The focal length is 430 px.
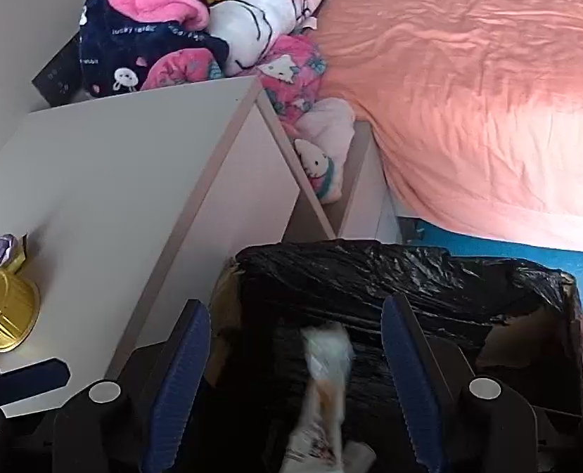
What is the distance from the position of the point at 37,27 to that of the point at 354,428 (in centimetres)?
84.3

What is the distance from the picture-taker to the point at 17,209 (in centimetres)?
47.6

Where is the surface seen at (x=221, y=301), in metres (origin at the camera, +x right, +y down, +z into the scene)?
(-0.069, 0.065, 0.417)

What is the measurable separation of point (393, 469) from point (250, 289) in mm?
265

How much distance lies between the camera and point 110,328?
31.6 centimetres

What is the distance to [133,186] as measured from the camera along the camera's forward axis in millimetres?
406

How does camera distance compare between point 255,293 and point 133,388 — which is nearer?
point 133,388

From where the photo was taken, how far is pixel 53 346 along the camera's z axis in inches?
12.80

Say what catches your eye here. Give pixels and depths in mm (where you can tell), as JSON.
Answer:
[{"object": "silver snack wrapper", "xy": [321, 416]}, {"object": "pink bed", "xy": [577, 79], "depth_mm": 647}]

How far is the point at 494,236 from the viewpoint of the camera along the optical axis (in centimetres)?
93.7

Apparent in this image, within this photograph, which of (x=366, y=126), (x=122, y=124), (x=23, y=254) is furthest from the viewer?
(x=366, y=126)

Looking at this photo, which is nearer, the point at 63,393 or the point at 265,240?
the point at 63,393

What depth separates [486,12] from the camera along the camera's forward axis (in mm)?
836

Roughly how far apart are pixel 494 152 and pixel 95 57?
0.769 m

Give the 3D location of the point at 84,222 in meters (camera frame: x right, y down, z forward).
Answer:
(-0.211, -0.011, 0.405)

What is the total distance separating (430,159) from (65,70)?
749 mm

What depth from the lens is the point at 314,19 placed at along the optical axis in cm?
97.9

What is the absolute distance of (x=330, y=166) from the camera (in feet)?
2.241
